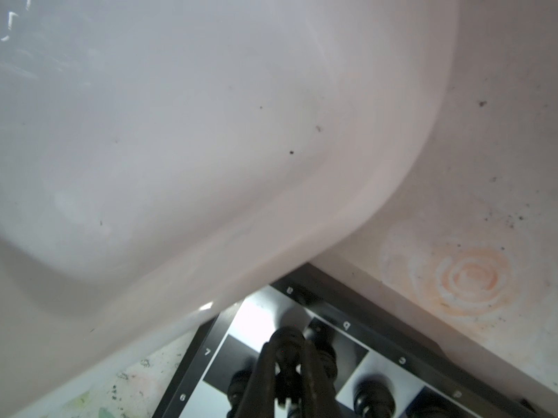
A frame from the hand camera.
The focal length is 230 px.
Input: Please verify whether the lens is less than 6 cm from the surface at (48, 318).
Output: no
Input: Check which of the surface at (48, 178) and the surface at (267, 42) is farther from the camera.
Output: the surface at (48, 178)
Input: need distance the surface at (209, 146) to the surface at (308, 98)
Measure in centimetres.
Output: approx. 5.3 cm
